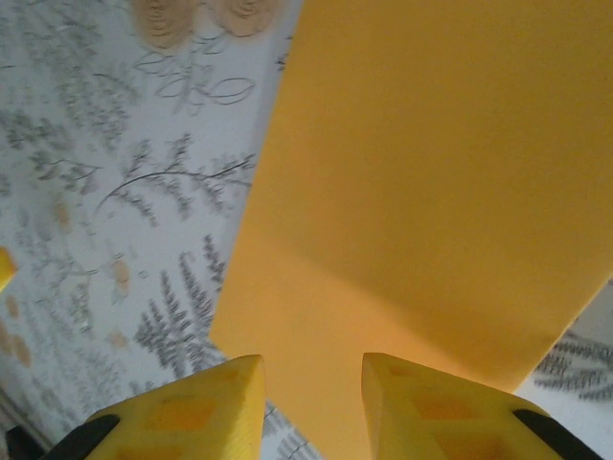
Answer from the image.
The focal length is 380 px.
Operator: Which is farther away in this picture, pixel (71, 50) or pixel (472, 310)?
Robot: pixel (71, 50)
Operator: What's the camera's distance to pixel (50, 289)?
Robot: 24.4cm
Operator: Tell me the distance between the camera and the paper seen at (431, 172).
Robot: 9.8cm
Operator: i need the depth for pixel (58, 151)
Robot: 20.1cm
